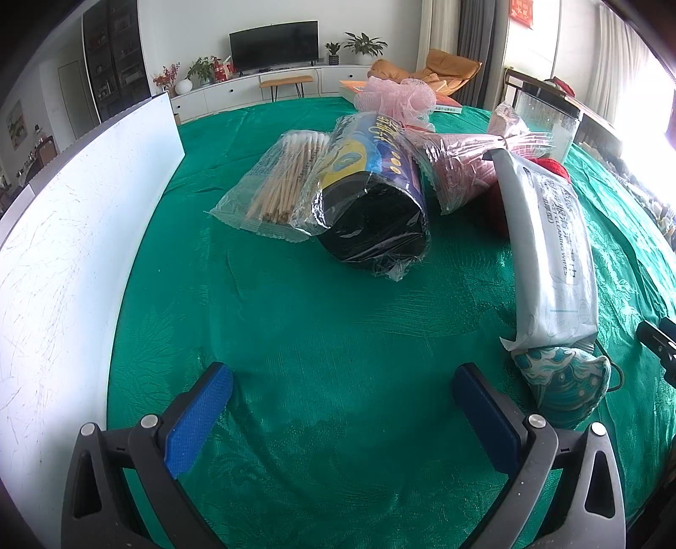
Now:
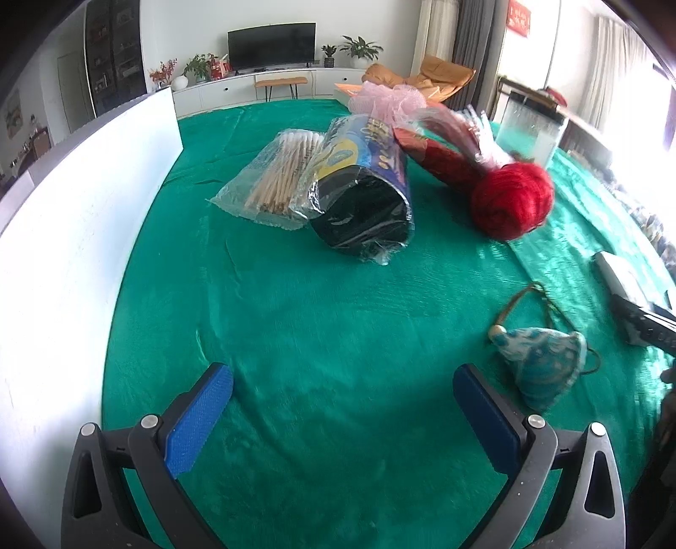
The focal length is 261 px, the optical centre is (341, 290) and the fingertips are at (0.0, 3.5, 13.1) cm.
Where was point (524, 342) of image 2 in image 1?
[548, 365]
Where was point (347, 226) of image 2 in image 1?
[357, 239]
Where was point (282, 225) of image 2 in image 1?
[287, 237]
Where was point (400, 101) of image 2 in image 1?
[409, 96]
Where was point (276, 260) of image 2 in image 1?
[280, 277]
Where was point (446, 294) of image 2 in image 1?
[465, 309]
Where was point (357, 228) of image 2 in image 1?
[368, 241]
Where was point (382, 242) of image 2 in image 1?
[396, 256]
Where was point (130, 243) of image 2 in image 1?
[130, 258]
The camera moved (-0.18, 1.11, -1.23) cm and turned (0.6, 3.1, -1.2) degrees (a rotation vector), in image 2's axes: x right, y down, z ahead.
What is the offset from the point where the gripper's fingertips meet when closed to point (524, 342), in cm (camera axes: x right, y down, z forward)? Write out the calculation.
Same point in image 1: (548, 365)
Lens distortion: too large to triangulate
Depth ≈ 10.4 cm
Right of the camera ≈ 9.1 cm
Down from the camera ≈ 2.6 cm
From the fingertips = (right, down, depth) - fingertips = (9.1, 2.6, 10.4) - (0.0, 3.5, 13.1) = (9.1, -0.9, -2.7) cm
Is that point where the fingertips would close? no
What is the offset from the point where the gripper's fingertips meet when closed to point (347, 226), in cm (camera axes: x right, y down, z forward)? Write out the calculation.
Same point in image 1: (357, 239)
Lens distortion: small
With the camera's turn undone = (357, 239) rotated by (-0.6, -3.1, 1.2) degrees = (344, 242)
Disparity in y = 242 - 226 = 16 px
Pixels from centre = 242 - 290 = -48 px
Depth = (focal length * move down - pixels from centre * move ahead) / disparity = (261 * 1.11 - (-48) * (-1.23)) / 16 = (289.71 - 59.04) / 16 = 230.67 / 16 = 14.4 cm
Right of the camera = (x - centre x) * depth / focal length = (347 - 341) * 14.4 / 261 = 0.3 cm
Down from the camera = (y - centre y) * depth / focal length = (226 - 290) * 14.4 / 261 = -3.5 cm
From the fingertips = (right, down, depth) - fingertips = (0.3, -3.5, 14.4) - (0.0, 3.5, 13.1) = (0.3, -7.0, 1.3) cm
Is that point where the fingertips would close? no
